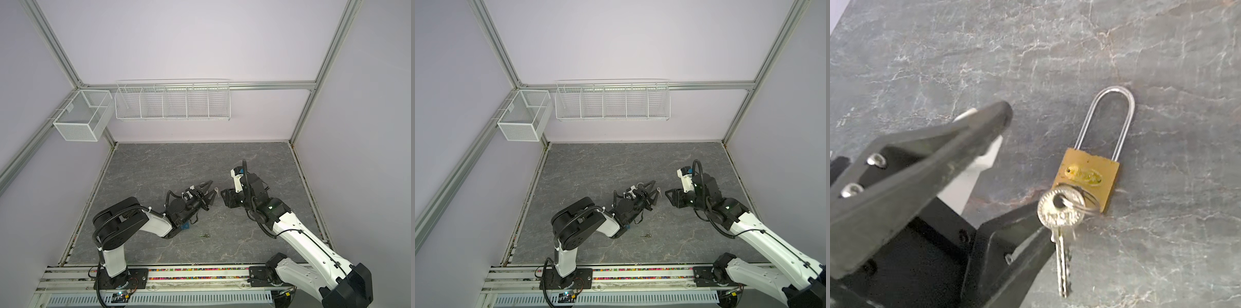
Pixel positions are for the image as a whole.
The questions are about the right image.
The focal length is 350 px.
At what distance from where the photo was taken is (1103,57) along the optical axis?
362mm

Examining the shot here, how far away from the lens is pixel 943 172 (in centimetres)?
13.1

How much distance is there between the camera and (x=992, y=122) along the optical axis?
0.437 feet

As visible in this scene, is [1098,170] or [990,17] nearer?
[1098,170]

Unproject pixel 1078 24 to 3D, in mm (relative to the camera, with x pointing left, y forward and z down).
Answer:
(-52, 393, -139)

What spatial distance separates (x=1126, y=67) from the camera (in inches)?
13.51

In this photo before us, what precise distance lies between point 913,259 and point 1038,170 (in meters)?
0.198

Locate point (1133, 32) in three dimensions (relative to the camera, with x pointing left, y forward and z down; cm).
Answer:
(-10.5, 35.3, -12.0)

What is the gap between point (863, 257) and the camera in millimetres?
132

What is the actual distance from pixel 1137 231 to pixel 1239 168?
9.7cm

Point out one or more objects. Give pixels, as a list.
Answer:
- key ring (1087, 196)

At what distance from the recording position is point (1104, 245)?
29.5 centimetres

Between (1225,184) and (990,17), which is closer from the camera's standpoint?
(1225,184)

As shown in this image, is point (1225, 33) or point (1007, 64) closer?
point (1225, 33)

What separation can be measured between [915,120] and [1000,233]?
32.3 centimetres

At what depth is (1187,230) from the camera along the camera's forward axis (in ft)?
0.868

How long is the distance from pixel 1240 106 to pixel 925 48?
1.373 ft

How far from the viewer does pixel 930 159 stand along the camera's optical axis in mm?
133
